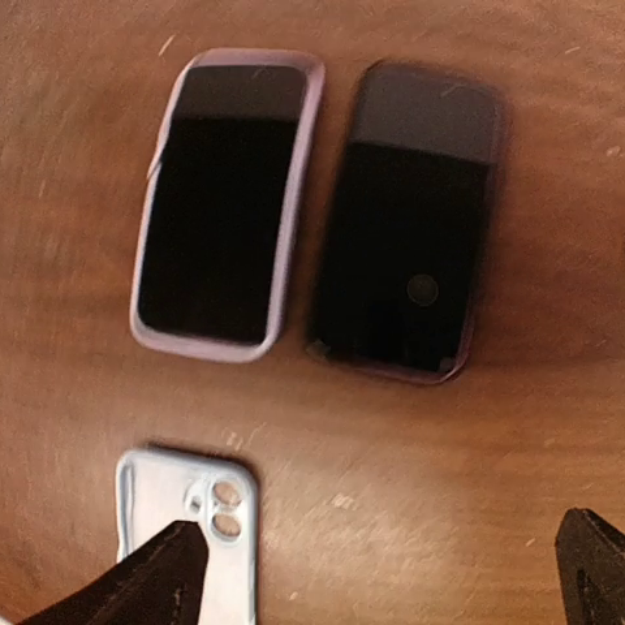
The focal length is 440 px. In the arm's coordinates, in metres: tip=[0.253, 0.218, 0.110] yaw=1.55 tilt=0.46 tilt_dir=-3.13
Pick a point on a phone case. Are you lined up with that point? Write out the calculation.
Phone case: at (166, 487)
Where the gripper would land: (383, 437)
Error right in the picture ≈ -0.111 m
Error up in the picture ≈ -0.029 m
Picture right, in the arm's axes = (cos(yaw), sin(yaw)) = (cos(1.55), sin(1.55)) = (0.021, 1.000)
Picture up, in the arm's axes = (-sin(yaw), cos(yaw)) = (-1.000, 0.021)
Move = error right × picture right + error up × picture up = -0.111 × (0.021, 1.000) + (-0.029) × (-1.000, 0.021) = (0.027, -0.112) m
Target = tip + move = (0.253, 0.218) + (0.027, -0.112) = (0.280, 0.106) m
Distance to move = √(0.027² + (-0.112)²) = 0.115 m
Lined up (within 0.02 m)? 0.115 ≥ 0.02, so no
